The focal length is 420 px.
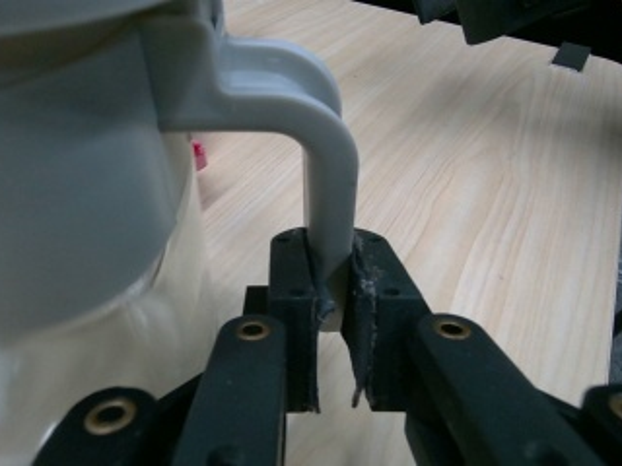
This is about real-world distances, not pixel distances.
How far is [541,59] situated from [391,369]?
1.118ft

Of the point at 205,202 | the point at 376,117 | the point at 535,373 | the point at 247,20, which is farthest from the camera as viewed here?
the point at 247,20

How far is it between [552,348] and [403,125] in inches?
5.61

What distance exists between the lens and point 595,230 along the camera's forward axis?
0.191m

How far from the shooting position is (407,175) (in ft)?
0.684

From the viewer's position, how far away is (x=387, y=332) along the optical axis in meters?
0.071

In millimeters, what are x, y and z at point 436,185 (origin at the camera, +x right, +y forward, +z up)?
(60, 204, 23)

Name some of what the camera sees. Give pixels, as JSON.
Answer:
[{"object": "grey handle", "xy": [327, 183]}]

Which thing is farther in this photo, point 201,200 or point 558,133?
point 558,133

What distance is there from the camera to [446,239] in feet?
0.585

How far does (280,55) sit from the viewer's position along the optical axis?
68 mm

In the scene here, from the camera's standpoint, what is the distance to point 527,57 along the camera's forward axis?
1.084ft

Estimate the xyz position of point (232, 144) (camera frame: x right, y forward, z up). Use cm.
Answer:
(-4.0, 21.5, 4.5)

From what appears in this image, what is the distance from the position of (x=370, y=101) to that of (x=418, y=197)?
90mm

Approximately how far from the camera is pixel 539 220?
0.192 metres

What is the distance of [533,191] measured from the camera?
0.681ft

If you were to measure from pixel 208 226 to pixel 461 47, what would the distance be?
268mm
